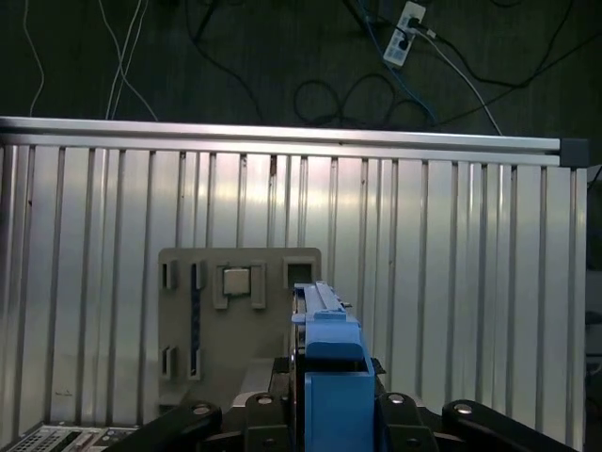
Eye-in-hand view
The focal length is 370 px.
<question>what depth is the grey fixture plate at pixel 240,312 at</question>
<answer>roughly 0.473 m</answer>
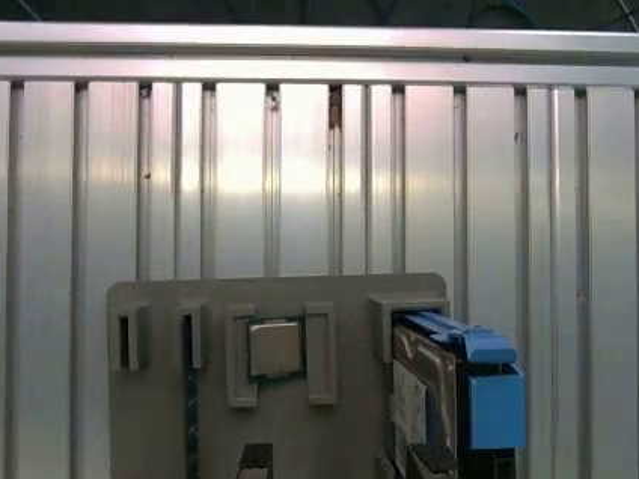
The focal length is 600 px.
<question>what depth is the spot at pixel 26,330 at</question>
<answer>roughly 0.362 m</answer>
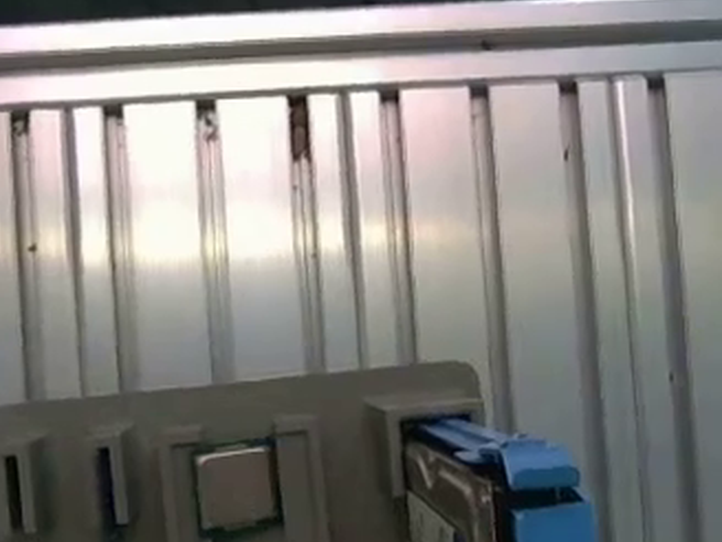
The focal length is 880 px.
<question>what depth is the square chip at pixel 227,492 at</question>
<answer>roughly 0.345 m</answer>
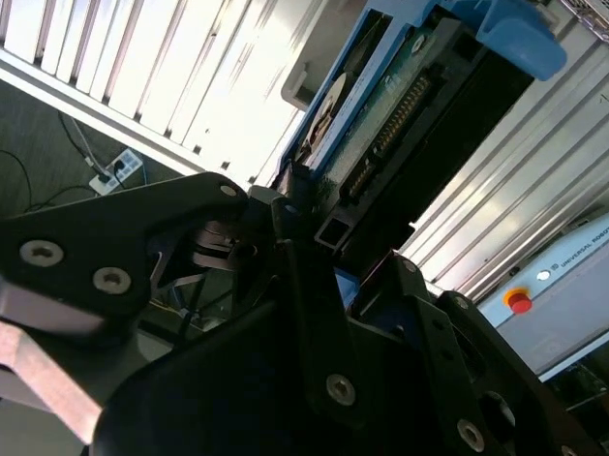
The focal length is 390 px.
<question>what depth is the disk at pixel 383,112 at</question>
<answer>roughly 0.111 m</answer>
